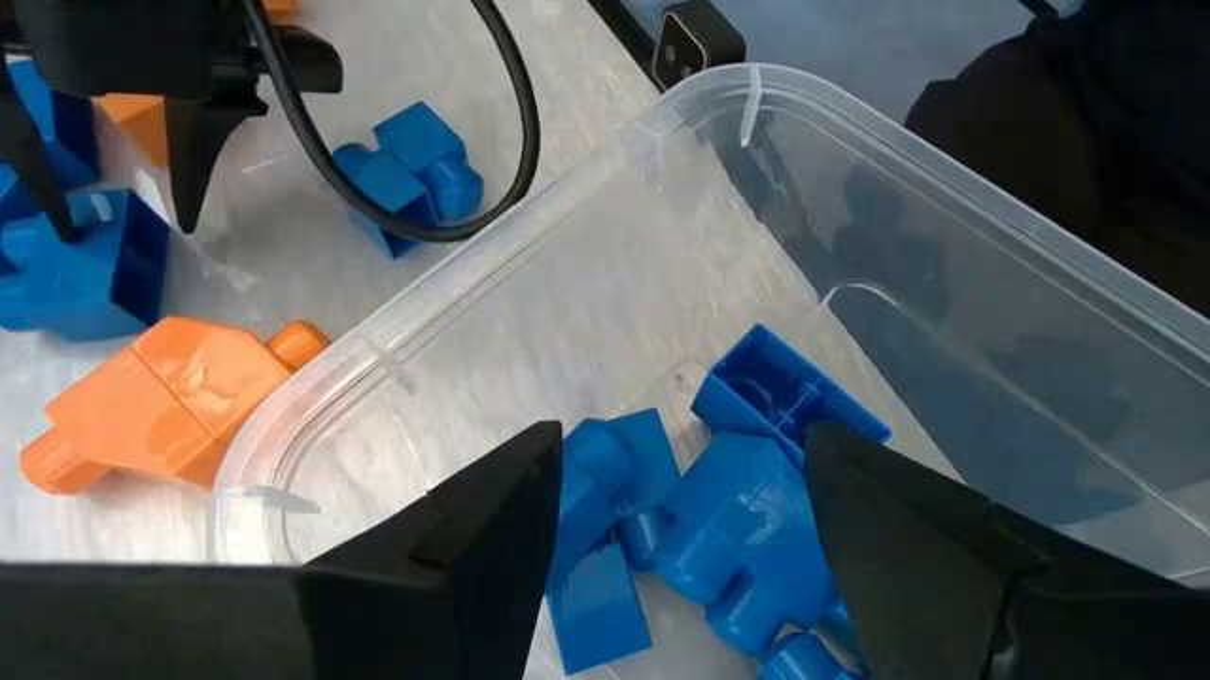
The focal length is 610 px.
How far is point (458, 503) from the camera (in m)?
0.073
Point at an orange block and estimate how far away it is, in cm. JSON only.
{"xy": [148, 416], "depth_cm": 24.2}
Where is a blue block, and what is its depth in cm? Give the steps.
Location: (598, 620)
Edges: (553, 620), (636, 594)
Span in pixels = sqrt((636 - 553)^2 + (620 - 594)^2) = 87 px
True span: about 3.1 cm
Depth = focal length * true span / span in pixels = 610 * 3.1 / 87 = 21.7 cm
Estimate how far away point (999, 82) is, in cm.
62.7
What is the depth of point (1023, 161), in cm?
56.7
